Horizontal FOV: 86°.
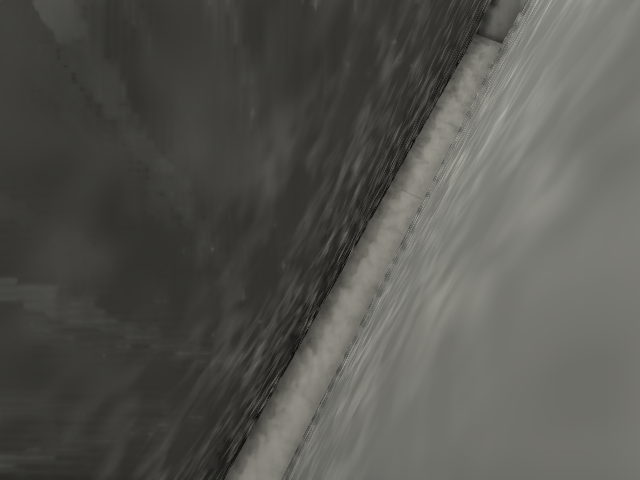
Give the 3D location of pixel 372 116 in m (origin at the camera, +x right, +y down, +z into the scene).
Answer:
(0.051, -0.119, 0.331)

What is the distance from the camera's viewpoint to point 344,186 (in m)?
0.37

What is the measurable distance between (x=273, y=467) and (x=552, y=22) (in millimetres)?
815

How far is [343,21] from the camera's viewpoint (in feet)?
0.55

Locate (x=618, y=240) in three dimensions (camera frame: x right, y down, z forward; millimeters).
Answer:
(47, 0, 55)

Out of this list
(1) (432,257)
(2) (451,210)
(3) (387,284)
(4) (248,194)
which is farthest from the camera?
(3) (387,284)

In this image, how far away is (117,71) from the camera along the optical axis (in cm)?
7.5

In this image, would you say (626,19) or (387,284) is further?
(387,284)

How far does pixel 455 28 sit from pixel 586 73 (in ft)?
1.98

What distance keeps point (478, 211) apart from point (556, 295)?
112 mm

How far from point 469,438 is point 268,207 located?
0.15m

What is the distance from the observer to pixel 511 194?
127 millimetres

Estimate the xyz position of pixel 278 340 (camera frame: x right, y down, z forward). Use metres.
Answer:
(-0.056, 0.137, 0.468)

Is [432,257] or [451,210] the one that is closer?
[432,257]

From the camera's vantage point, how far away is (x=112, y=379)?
5.22 inches

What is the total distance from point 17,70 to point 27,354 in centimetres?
7.1

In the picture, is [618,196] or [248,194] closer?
[618,196]

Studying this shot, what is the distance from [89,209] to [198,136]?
0.131ft

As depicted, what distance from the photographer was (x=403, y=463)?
0.312 ft

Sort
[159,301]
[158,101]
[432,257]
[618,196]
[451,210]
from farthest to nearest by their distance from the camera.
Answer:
[451,210] > [432,257] > [159,301] > [158,101] > [618,196]

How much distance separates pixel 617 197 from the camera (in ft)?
0.20

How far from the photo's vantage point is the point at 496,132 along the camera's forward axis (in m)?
0.24

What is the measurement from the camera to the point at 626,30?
0.323 ft
